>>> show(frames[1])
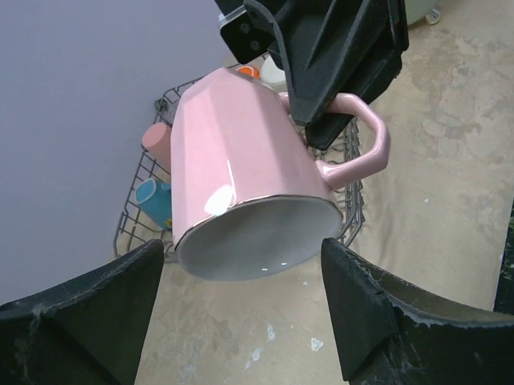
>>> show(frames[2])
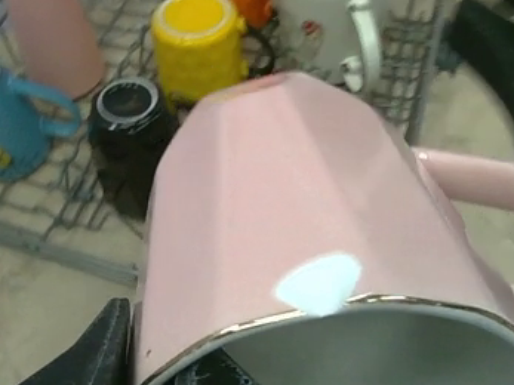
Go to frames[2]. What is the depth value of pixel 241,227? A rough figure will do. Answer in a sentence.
Pixel 241,227 is at a depth of 4 inches.
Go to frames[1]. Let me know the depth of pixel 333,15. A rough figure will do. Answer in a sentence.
Pixel 333,15 is at a depth of 7 inches.
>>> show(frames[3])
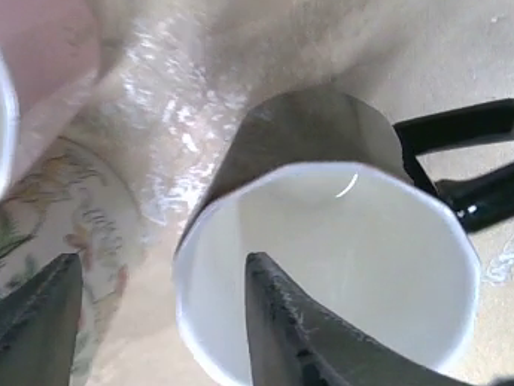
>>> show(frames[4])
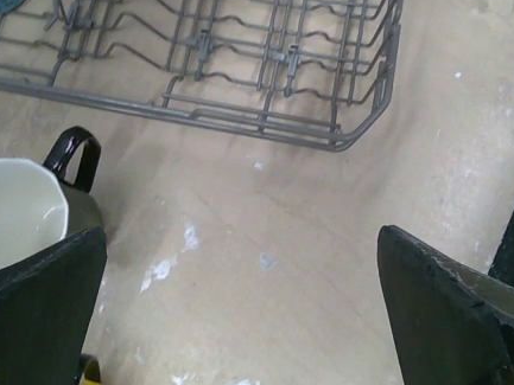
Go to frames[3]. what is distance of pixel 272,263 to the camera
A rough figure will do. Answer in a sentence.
Pixel 272,263 has a depth from the camera of 5 inches.
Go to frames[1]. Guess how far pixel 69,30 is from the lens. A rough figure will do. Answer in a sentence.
The depth at pixel 69,30 is 24 inches.
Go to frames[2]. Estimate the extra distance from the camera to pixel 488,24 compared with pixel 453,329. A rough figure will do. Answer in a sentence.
From the viewpoint, pixel 488,24 is farther than pixel 453,329 by approximately 3 inches.
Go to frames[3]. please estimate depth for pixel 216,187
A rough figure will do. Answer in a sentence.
Seen from the camera, pixel 216,187 lies at a depth of 6 inches.
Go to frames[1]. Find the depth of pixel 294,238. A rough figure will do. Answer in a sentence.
The estimated depth of pixel 294,238 from the camera is 7 inches.
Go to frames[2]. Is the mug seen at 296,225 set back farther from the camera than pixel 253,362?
No
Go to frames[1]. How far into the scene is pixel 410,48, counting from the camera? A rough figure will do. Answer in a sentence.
The z-distance from the camera to pixel 410,48 is 24 inches.
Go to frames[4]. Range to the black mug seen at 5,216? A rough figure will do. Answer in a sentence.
The depth at the black mug seen at 5,216 is 14 inches.
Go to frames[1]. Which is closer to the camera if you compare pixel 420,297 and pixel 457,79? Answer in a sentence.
Comparing how far pixel 420,297 and pixel 457,79 are from the camera, the nearer is pixel 420,297.
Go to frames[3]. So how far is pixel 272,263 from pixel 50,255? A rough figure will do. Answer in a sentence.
Between pixel 272,263 and pixel 50,255, the distance is 4 inches.
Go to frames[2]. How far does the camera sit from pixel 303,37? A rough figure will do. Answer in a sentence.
Pixel 303,37 lies at roughly 22 inches from the camera.
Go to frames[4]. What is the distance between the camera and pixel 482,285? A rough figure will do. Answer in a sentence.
The distance between the lens and pixel 482,285 is 4 inches.
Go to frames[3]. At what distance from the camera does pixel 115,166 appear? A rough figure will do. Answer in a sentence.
The estimated depth of pixel 115,166 from the camera is 11 inches.
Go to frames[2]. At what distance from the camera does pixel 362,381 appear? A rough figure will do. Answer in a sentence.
From where the picture was taken, pixel 362,381 is about 6 inches away.
